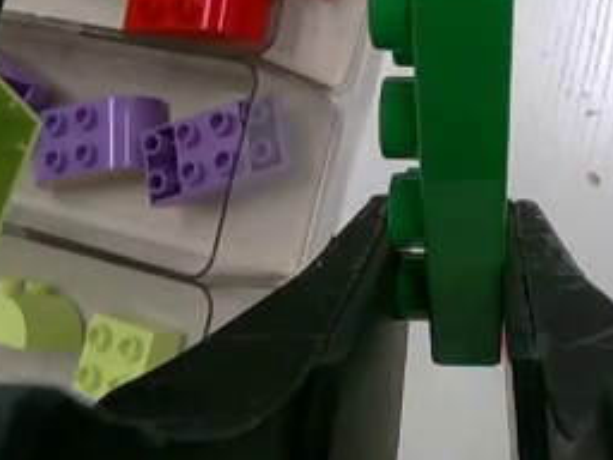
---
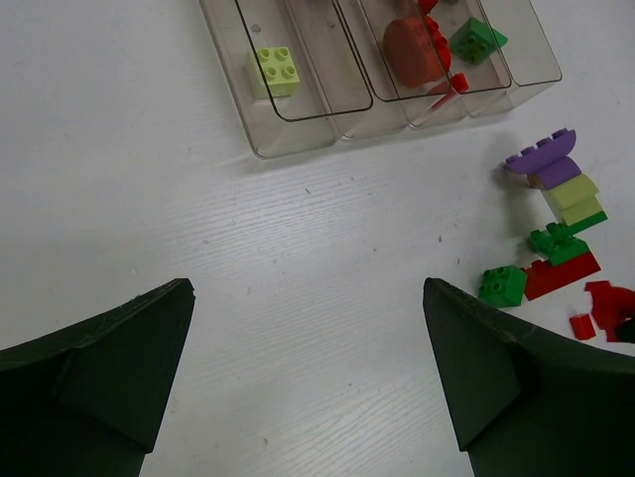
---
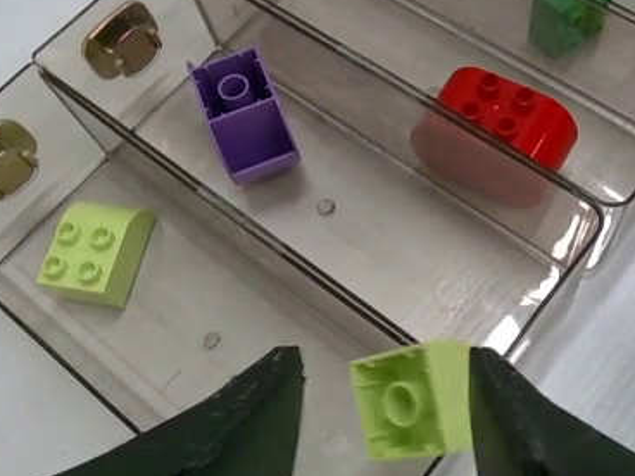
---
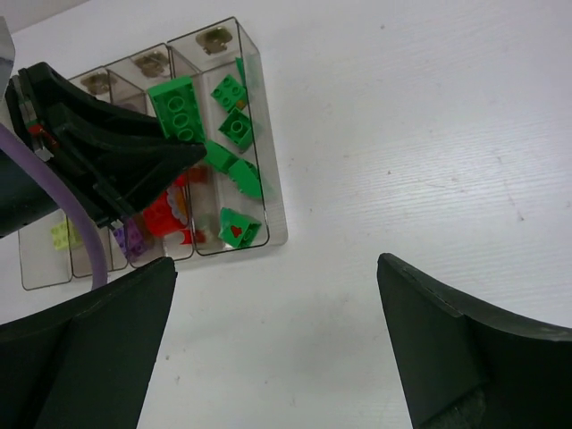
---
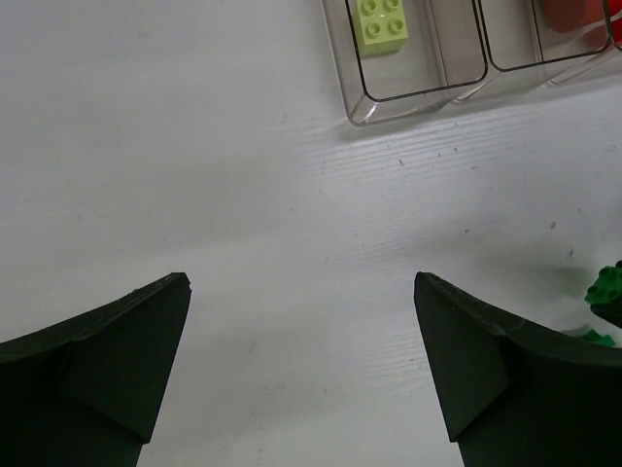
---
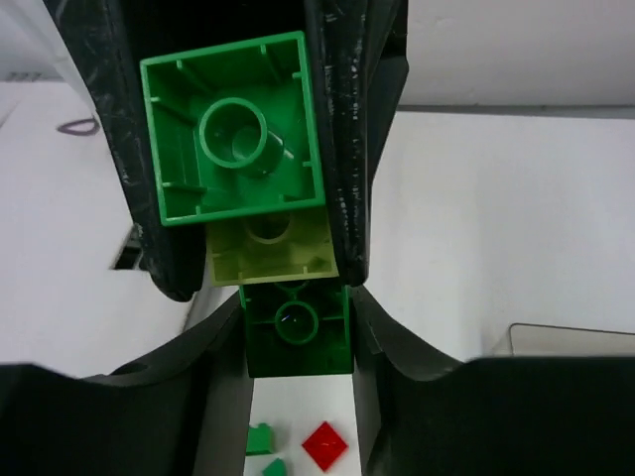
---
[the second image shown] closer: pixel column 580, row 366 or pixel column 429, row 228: Pixel column 580, row 366
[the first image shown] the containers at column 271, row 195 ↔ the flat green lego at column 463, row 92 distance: 29.8 cm
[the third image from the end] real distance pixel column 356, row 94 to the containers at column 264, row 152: 11.3 cm
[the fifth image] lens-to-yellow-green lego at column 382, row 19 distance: 26.1 cm
